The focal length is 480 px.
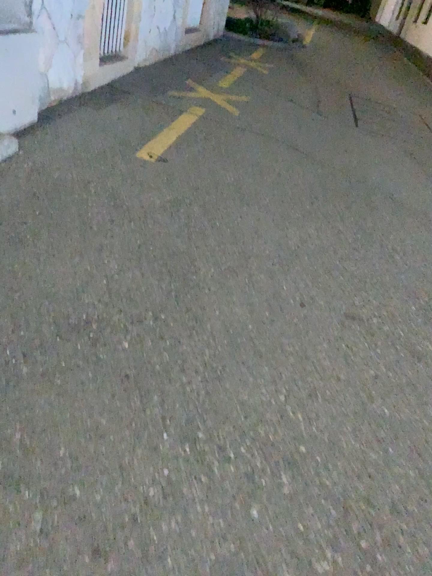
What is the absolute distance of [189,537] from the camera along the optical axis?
1299 millimetres

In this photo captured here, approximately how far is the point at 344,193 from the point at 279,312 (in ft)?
6.34

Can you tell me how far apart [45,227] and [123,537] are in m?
1.61

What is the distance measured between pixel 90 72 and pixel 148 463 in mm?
3990

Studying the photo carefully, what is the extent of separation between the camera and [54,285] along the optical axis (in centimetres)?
204

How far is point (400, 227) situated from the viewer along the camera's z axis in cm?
352

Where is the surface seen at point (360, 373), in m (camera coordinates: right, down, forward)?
(0.62, 0.39, 2.05)

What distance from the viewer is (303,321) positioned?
225 cm

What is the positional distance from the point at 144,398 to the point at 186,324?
0.46 meters

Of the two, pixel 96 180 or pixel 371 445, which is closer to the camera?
pixel 371 445

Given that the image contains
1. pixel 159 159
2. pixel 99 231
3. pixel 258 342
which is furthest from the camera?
pixel 159 159

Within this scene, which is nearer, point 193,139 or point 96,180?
point 96,180

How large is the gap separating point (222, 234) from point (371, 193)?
1801 millimetres

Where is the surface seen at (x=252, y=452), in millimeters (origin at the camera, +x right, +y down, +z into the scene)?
(121, 562, 1581)

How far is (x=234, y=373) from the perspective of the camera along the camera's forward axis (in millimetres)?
1875

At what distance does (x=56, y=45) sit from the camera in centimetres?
365

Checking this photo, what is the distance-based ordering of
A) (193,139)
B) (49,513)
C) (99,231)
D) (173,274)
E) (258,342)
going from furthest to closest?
(193,139) → (99,231) → (173,274) → (258,342) → (49,513)

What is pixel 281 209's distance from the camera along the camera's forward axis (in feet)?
10.8

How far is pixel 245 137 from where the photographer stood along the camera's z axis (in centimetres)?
439

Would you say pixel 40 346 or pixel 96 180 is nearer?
pixel 40 346

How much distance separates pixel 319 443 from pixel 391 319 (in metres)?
1.01

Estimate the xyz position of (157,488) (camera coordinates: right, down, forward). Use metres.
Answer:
(-0.17, 0.60, 1.40)

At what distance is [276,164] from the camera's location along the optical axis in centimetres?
401
